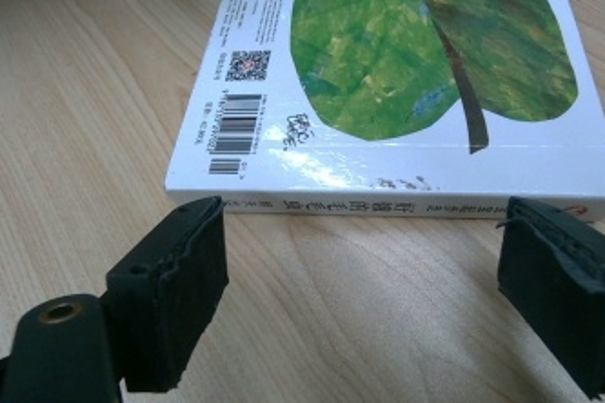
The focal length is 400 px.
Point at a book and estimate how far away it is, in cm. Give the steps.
Location: (393, 98)
Opposite edges: (190, 92), (597, 98)
Apparent size = √((597 - 190)² + (98 - 92)²) = 407 px
True size ≈ 12.9 cm
Depth = focal length × true size / apparent size = 400 × 12.9 / 407 = 12.7 cm
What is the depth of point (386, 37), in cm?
13.5
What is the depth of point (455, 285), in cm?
11.2
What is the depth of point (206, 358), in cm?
11.2
